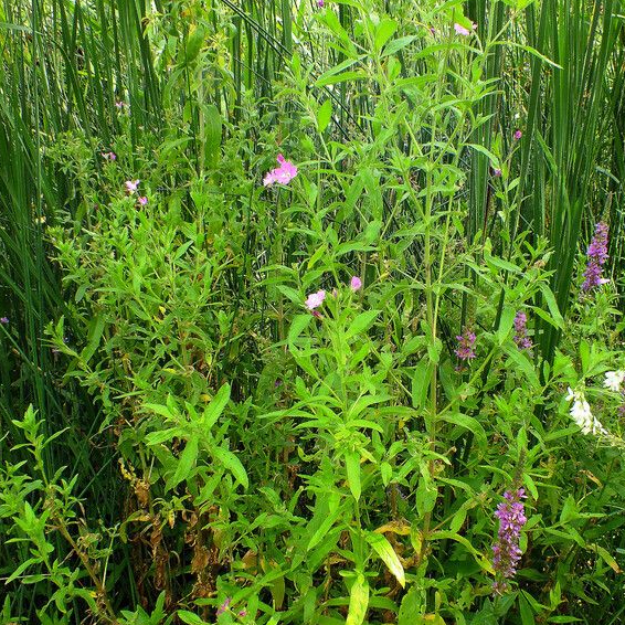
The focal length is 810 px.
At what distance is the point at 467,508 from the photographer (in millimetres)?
1053

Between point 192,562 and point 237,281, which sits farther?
point 237,281

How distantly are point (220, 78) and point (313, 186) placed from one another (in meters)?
0.46

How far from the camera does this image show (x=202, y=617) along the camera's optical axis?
1.24 m

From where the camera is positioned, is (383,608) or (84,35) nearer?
(383,608)

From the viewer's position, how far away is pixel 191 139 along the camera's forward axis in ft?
4.69

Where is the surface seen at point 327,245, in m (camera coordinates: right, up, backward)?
(0.02, 0.09, -1.06)

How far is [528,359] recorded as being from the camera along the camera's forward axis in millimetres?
1122

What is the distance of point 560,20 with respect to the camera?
1.22 m

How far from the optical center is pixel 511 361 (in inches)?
42.5

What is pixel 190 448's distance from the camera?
3.03 ft

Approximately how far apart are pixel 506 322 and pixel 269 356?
14.7 inches

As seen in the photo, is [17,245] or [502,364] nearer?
[502,364]

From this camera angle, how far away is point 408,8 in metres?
1.32

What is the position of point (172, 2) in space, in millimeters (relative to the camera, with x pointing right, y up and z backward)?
(-236, 524, -1368)

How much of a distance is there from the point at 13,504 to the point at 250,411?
0.40 metres

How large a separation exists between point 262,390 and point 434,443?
27 centimetres

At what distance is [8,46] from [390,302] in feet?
3.27

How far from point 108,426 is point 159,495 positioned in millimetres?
137

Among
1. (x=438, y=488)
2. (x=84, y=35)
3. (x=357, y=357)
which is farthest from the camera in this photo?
(x=84, y=35)

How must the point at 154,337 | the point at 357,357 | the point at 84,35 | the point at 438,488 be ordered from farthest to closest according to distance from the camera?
the point at 84,35
the point at 438,488
the point at 154,337
the point at 357,357

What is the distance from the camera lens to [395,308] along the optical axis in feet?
3.86

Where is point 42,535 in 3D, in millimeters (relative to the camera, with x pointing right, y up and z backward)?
(-351, -289, -1048)
